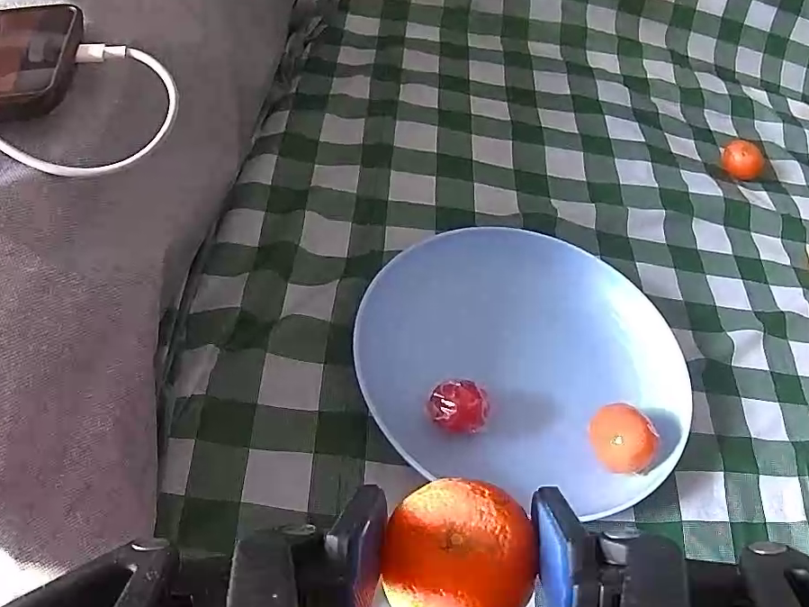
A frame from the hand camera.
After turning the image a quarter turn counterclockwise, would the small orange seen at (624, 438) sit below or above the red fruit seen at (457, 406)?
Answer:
above
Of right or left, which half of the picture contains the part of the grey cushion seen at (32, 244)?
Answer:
left
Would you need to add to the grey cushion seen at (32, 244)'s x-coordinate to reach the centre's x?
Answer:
yes
